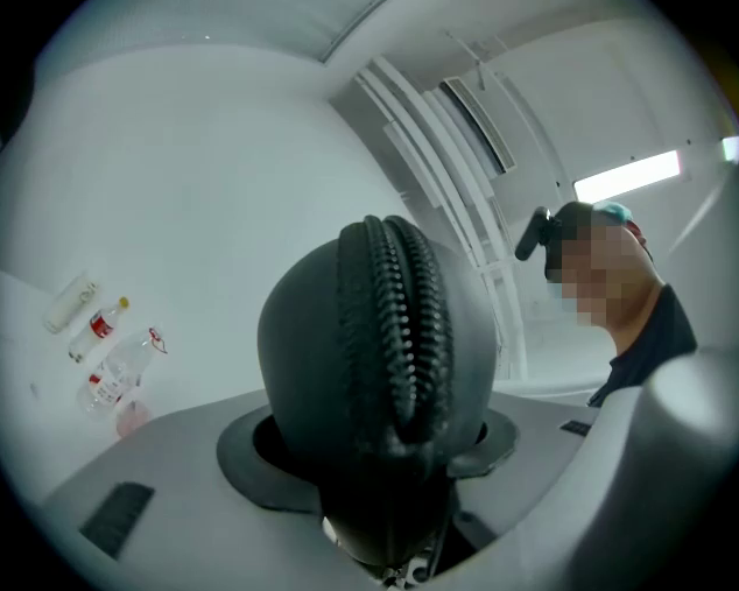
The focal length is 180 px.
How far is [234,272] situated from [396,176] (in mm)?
1582

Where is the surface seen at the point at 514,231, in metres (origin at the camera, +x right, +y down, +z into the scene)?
(1.601, -0.706, 1.552)

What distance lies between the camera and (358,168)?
1.076 m

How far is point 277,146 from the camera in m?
0.669

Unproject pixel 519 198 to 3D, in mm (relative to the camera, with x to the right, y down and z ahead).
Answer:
(1574, -1017, 1373)

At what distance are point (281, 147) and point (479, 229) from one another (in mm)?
1636

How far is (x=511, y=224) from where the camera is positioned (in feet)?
5.046

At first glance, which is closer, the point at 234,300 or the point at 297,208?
the point at 234,300

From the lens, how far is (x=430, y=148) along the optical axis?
1105 mm

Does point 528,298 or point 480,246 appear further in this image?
point 528,298

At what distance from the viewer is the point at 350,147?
42.57 inches

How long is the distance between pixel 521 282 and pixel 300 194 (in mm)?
2229

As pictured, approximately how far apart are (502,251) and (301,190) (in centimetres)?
158.0

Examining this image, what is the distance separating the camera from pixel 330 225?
2.618 ft

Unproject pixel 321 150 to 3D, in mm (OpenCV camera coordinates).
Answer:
(-294, -877, 868)

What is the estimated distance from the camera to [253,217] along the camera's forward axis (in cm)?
55.4

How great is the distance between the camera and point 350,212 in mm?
914

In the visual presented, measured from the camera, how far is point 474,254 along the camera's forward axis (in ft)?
4.686

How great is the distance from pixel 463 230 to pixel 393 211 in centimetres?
65.9

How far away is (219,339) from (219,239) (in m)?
0.321

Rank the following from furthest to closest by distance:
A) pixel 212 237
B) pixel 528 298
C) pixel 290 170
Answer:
pixel 528 298 > pixel 290 170 > pixel 212 237

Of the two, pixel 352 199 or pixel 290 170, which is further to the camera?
pixel 352 199

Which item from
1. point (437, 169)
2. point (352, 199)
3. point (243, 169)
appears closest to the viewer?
point (243, 169)
